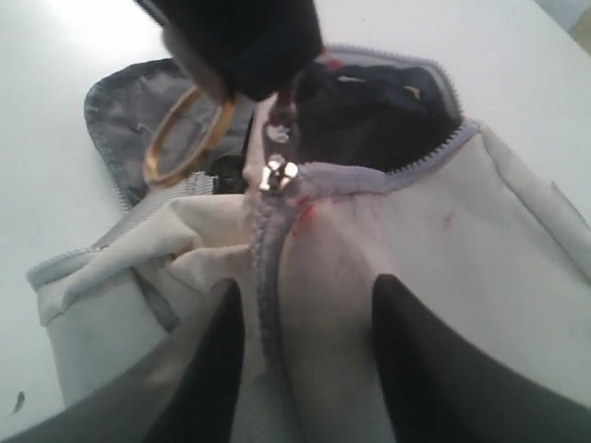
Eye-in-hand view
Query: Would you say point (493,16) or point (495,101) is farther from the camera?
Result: point (493,16)
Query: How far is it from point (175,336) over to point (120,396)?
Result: 2.0 centimetres
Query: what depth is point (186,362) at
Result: 8.0 centimetres
